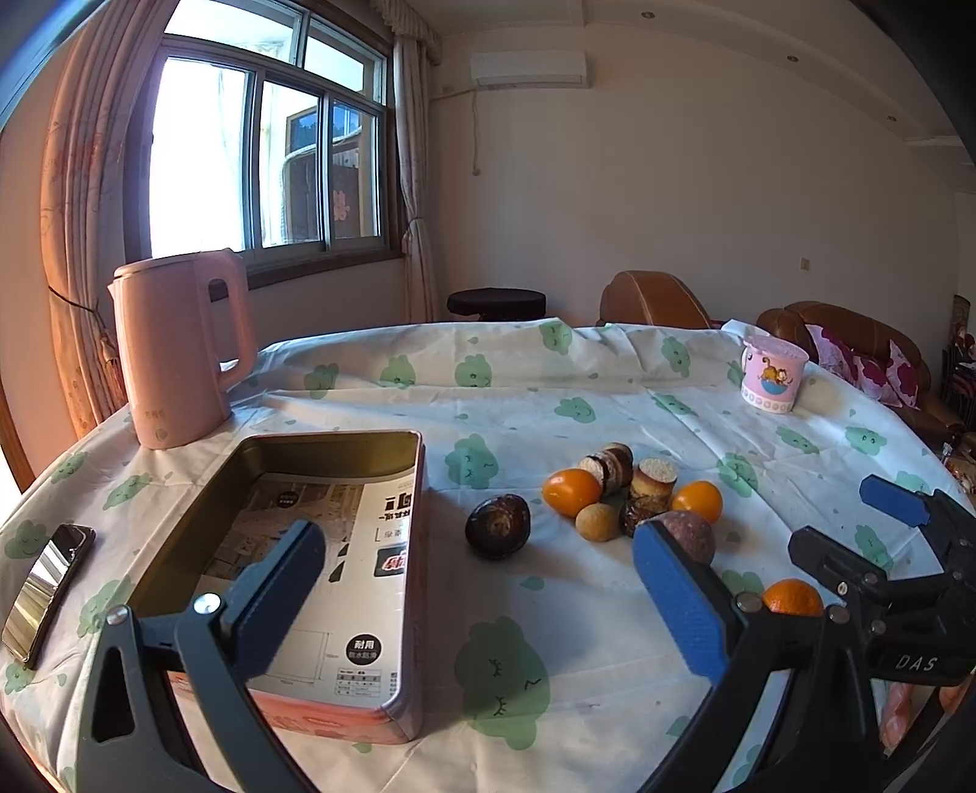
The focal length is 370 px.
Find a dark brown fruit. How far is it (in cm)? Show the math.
Position in the image: (498, 526)
Opposite edges: (469, 545), (529, 509)
Span in pixels = √((529 − 469)² + (545 − 509)²) = 70 px
Physical span ≈ 4.2 cm
Distance = focal length × physical span ÷ span in pixels = 370 × 4.2 ÷ 70 = 22.2 cm
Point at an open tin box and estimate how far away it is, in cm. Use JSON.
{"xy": [356, 590], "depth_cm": 18.9}
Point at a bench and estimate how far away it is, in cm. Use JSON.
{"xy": [497, 302], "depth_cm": 204.2}
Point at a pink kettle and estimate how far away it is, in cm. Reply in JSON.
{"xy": [180, 348], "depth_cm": 31.1}
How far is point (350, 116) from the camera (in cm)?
156.6
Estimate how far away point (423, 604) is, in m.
0.174
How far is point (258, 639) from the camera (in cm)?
6.1
